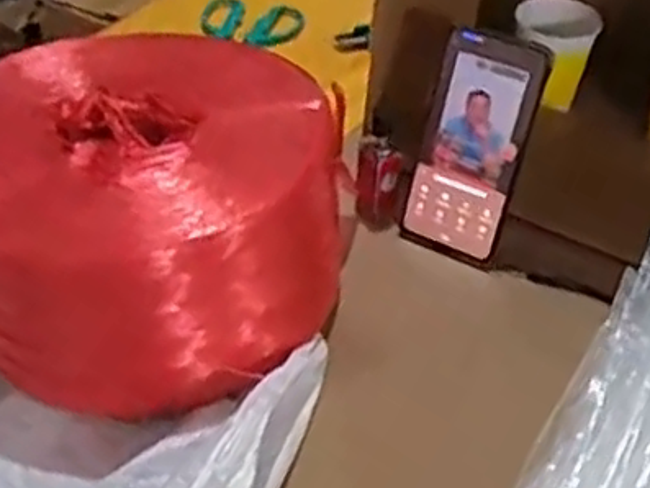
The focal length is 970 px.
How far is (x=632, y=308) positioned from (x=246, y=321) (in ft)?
0.760

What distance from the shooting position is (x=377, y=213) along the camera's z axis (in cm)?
73.8

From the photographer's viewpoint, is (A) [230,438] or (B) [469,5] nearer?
(A) [230,438]

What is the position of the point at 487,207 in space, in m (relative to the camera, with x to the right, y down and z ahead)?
(0.117, -0.027, 0.696)

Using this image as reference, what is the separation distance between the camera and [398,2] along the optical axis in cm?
72.6

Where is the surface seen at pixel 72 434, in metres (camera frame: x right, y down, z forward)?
(-0.150, 0.114, 0.579)

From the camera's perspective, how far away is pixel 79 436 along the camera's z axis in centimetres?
57.8

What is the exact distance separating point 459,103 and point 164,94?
206 millimetres

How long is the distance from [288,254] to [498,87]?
20.0cm

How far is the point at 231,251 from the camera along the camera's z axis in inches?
21.82

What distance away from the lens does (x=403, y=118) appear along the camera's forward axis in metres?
0.807

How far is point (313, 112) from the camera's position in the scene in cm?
63.4

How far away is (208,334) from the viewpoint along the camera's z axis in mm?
580

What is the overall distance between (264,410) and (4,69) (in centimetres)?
32.0

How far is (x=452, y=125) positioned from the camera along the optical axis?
0.688 meters

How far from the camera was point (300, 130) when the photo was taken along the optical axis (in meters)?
0.616

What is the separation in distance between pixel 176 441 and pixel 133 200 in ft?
0.461

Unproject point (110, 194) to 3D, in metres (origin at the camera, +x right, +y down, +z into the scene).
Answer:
(-0.126, -0.029, 0.572)

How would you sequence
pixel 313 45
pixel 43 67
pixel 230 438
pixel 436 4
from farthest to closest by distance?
1. pixel 313 45
2. pixel 436 4
3. pixel 43 67
4. pixel 230 438

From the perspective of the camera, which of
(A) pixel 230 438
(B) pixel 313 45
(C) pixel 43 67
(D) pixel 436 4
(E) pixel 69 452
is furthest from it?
(B) pixel 313 45

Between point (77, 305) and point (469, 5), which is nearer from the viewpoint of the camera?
point (77, 305)

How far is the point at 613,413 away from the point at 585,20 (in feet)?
1.341
